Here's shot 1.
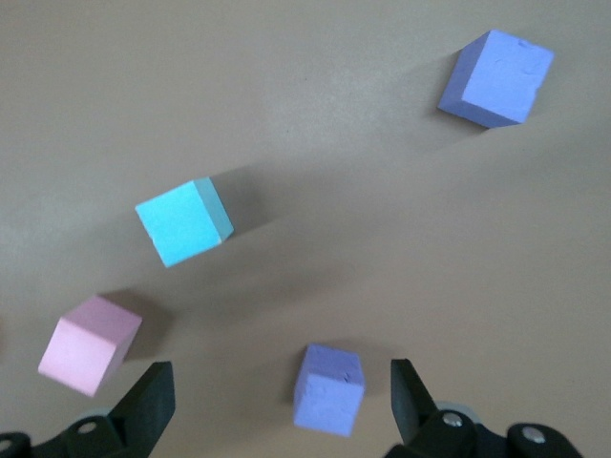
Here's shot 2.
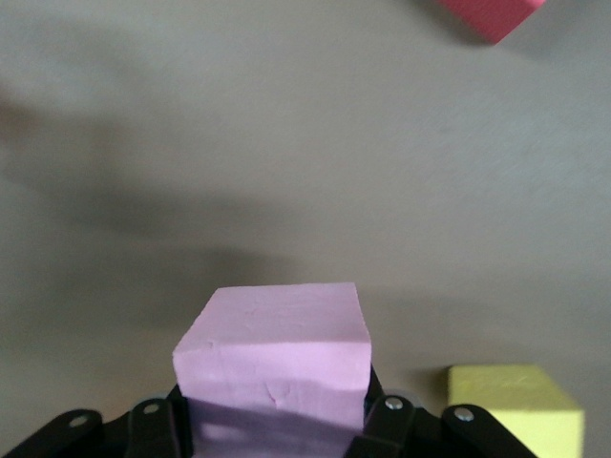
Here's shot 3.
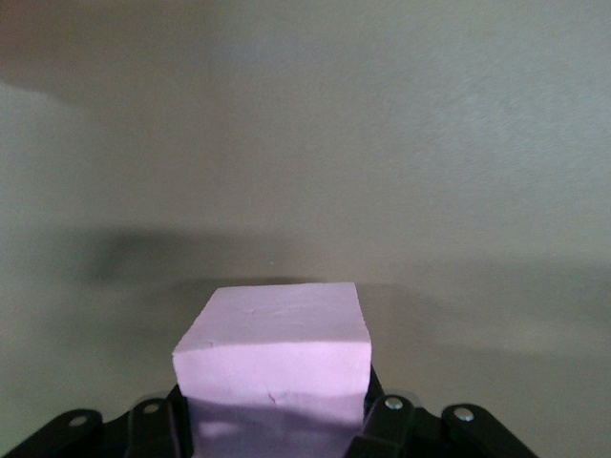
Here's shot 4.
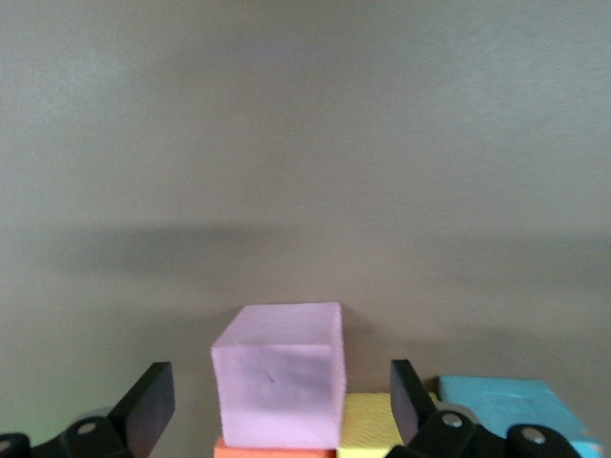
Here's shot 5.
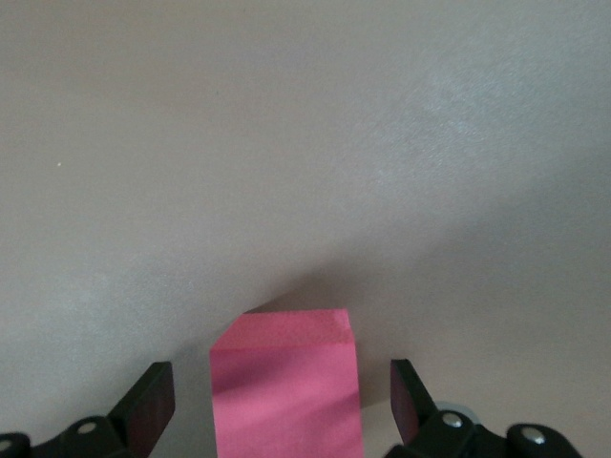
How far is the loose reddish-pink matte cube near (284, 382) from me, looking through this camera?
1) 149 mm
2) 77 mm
1
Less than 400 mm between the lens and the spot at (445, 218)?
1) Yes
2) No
1
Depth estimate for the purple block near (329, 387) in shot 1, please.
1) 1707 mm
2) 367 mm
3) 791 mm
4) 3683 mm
2
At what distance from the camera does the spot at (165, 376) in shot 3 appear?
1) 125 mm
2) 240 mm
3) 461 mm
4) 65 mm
2
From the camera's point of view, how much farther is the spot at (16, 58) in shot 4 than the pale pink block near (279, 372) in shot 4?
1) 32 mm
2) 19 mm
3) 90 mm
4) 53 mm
4
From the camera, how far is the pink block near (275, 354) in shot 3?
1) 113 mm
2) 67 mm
1
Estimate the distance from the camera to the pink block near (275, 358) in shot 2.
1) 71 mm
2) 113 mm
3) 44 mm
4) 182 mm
2
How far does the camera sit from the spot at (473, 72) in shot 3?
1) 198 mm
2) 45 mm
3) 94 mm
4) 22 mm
1
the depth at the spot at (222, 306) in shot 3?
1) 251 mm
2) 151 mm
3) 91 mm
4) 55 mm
2
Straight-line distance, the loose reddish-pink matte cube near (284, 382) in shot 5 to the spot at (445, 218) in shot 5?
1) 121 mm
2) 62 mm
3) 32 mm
1
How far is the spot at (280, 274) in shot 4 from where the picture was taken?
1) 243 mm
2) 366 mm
1
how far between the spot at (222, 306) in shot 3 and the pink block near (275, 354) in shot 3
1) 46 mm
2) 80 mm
1
